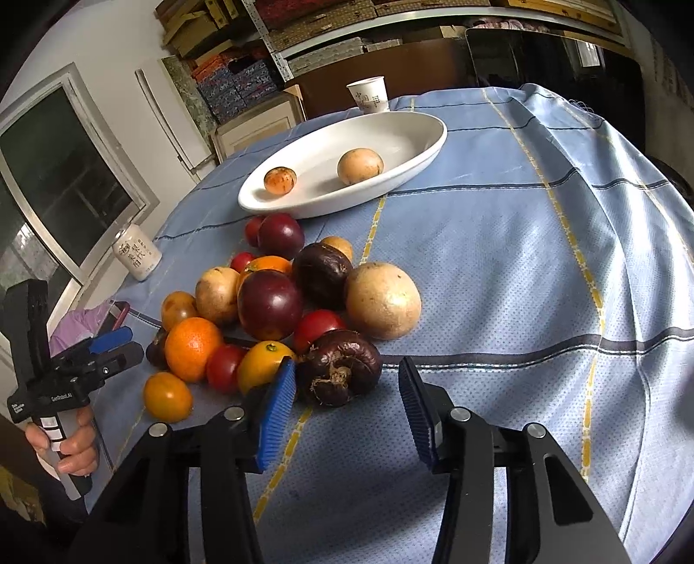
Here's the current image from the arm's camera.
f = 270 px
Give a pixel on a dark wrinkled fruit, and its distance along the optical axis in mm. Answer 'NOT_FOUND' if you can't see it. column 341, row 367, 117 millimetres
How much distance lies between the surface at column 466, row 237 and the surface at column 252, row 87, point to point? about 1651 millimetres
